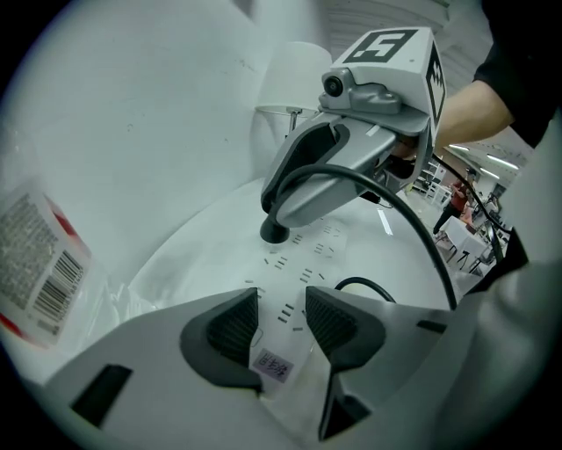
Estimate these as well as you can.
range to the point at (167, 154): 143 mm
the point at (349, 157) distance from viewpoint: 84 mm
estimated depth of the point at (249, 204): 273 mm
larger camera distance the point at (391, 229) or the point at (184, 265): the point at (391, 229)
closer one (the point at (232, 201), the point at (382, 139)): the point at (382, 139)
